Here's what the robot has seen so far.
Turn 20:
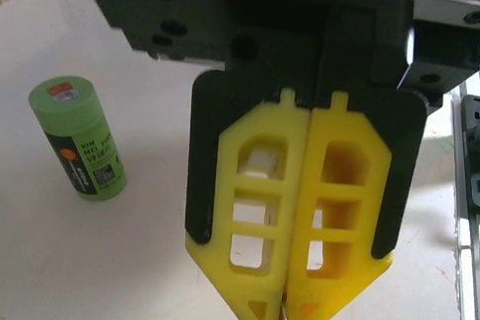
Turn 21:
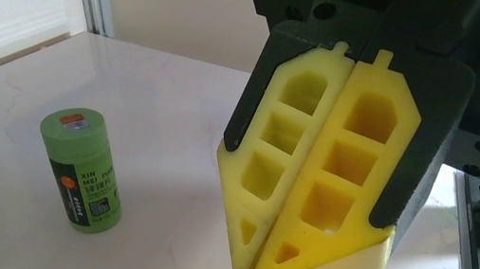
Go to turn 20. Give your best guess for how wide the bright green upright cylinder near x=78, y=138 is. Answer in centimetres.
approximately 4.8 cm

